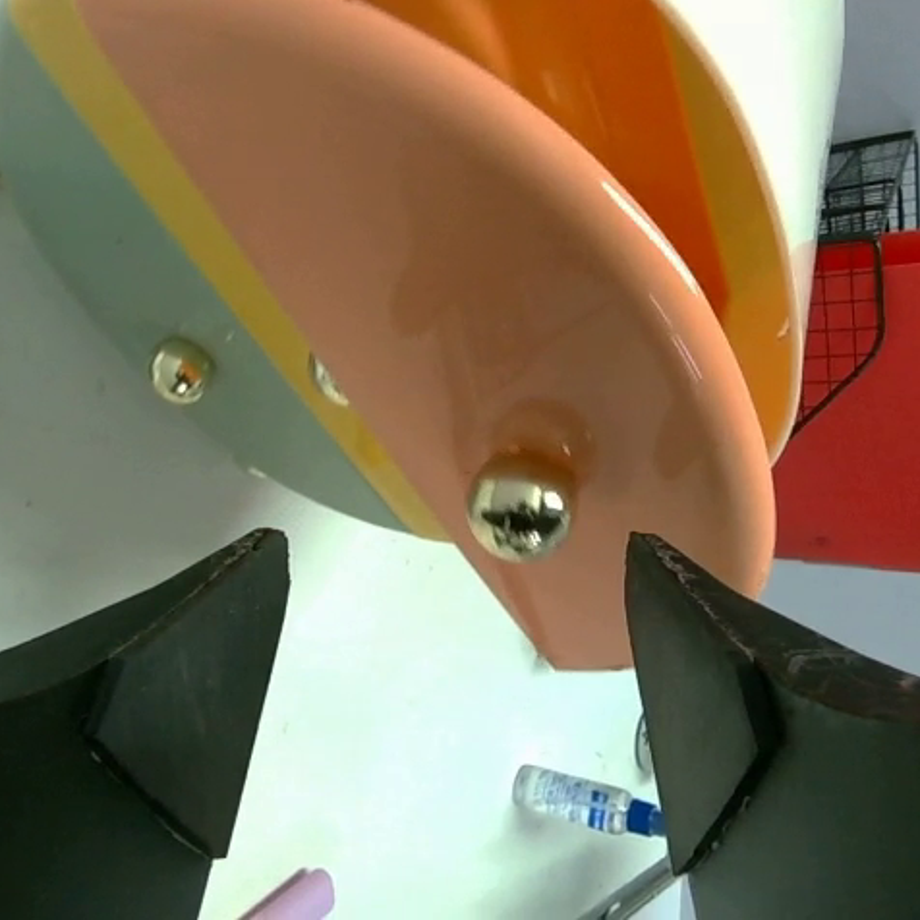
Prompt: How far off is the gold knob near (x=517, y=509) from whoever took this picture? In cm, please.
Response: Approximately 15.2 cm.

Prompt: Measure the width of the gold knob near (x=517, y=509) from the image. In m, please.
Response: Approximately 0.021 m.

